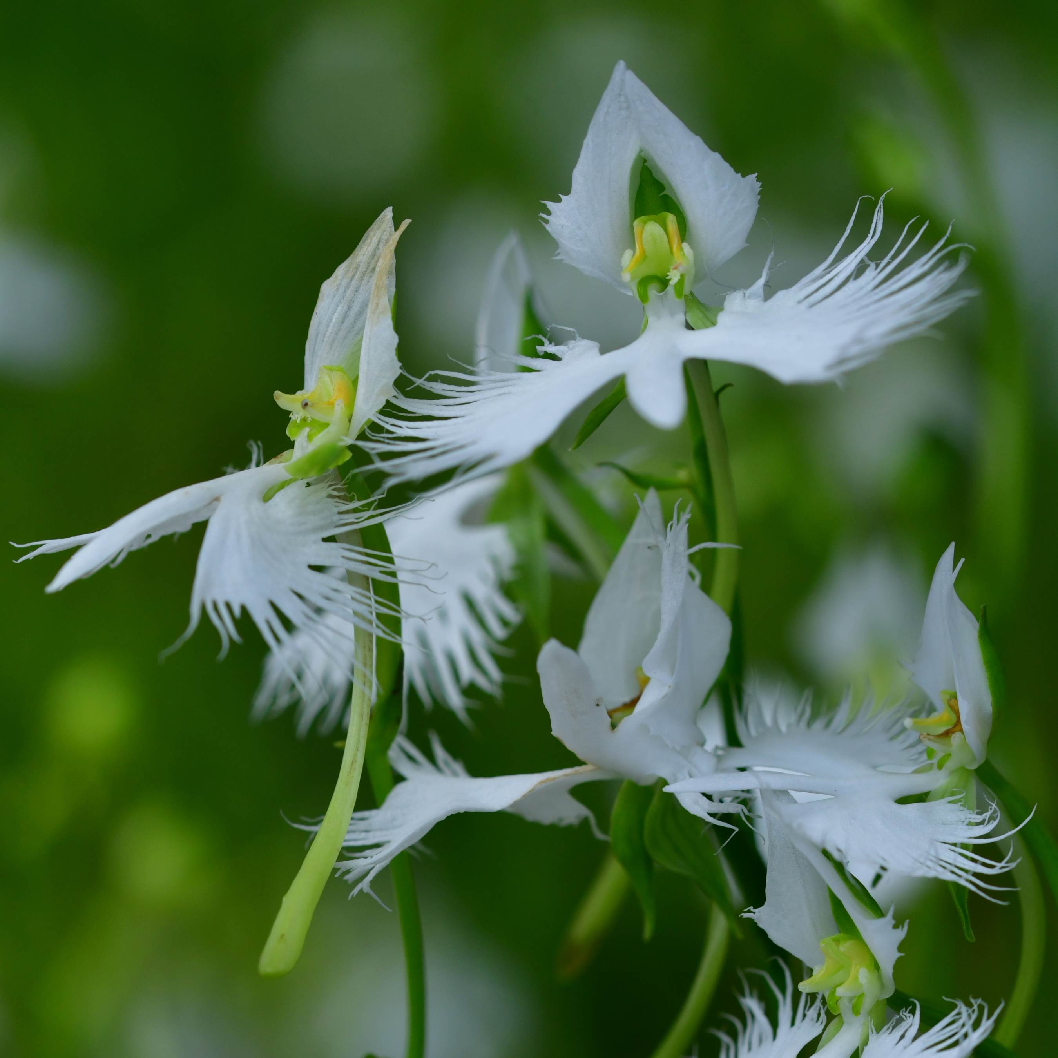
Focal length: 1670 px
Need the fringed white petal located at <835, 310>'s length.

about 16 millimeters

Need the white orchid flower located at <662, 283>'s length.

about 35 millimeters

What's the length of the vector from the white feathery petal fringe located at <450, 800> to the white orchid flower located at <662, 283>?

about 34 millimeters

